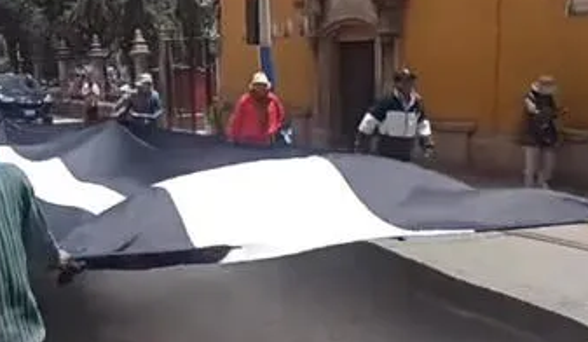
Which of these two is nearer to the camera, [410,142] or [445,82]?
[410,142]

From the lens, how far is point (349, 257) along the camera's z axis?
9.01m

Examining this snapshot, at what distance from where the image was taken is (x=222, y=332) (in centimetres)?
703

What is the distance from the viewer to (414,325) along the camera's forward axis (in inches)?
274

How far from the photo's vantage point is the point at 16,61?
58.8 meters

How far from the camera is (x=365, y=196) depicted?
6387 mm

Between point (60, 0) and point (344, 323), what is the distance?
3008 centimetres

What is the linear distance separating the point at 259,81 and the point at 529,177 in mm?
4950

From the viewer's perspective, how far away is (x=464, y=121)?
53.7 feet

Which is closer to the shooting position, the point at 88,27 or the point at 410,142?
the point at 410,142

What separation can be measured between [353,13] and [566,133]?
588 centimetres

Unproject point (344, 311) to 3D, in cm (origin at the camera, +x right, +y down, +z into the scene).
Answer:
(38, 104, 745)

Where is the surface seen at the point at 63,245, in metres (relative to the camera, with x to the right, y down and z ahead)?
(-1.16, 0.37, 5.08)

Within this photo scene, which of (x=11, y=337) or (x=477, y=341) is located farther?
(x=477, y=341)

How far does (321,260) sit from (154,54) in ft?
80.4

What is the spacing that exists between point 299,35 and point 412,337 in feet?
49.4

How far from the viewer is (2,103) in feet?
110

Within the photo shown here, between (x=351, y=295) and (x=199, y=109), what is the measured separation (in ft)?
69.6

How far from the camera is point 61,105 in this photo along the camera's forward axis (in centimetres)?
3865

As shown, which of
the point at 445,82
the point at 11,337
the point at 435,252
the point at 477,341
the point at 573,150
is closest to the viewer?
the point at 11,337

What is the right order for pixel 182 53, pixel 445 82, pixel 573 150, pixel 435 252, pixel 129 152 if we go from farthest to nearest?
pixel 182 53
pixel 445 82
pixel 573 150
pixel 435 252
pixel 129 152

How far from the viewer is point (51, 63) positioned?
172 feet

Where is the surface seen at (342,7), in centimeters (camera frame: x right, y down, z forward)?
(92, -307, 1910)
